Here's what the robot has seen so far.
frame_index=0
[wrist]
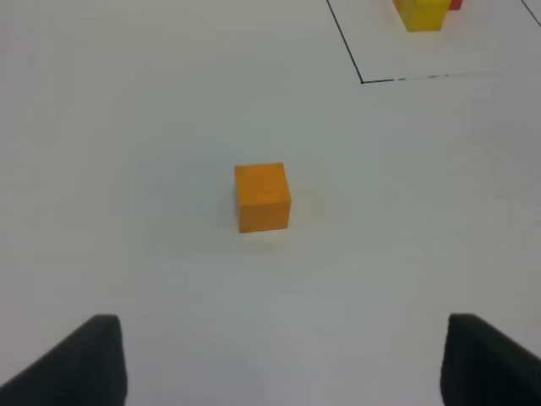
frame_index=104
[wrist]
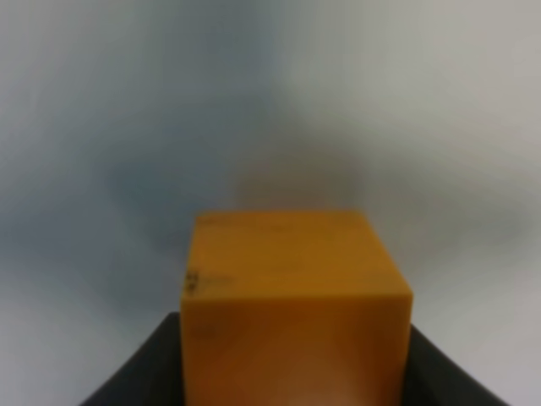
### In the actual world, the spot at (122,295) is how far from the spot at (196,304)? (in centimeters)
The direct distance between the spot at (122,295) and the spot at (196,304) works out to 6.7 cm.

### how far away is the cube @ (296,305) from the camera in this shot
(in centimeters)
Looking through the camera, the cube @ (296,305) is about 9.3 cm away.

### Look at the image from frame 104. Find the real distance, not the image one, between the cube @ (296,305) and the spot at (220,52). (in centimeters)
The distance from the cube @ (296,305) to the spot at (220,52) is 6.7 cm.

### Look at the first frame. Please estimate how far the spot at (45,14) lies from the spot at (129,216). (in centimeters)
The distance separating the spot at (45,14) and the spot at (129,216) is roughly 31.2 cm.

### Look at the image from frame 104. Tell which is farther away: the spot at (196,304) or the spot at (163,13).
Between the spot at (196,304) and the spot at (163,13), the object deeper in the scene is the spot at (163,13).

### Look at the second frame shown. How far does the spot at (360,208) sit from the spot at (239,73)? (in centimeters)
The 3D distance between the spot at (239,73) and the spot at (360,208) comes to 5.0 cm.

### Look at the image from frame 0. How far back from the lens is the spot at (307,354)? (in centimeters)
The spot at (307,354) lies at roughly 36.6 cm from the camera.

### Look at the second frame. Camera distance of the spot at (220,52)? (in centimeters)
The distance from the camera to the spot at (220,52) is 12.7 cm.

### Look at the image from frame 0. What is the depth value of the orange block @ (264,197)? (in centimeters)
Along the camera's viewing axis, the orange block @ (264,197) is 39.5 cm out.

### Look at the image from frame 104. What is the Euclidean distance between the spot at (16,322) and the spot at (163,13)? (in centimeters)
The Euclidean distance from the spot at (16,322) to the spot at (163,13) measures 9.9 cm.

